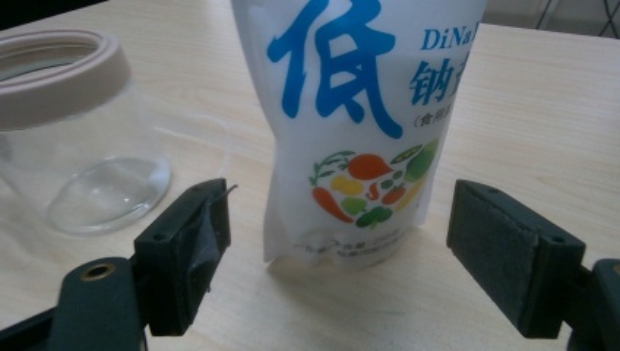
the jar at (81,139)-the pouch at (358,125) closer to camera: pouch
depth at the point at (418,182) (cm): 13
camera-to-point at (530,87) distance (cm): 31
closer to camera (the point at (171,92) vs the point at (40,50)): point at (40,50)
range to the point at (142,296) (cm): 6
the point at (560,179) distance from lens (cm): 21
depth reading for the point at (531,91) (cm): 31
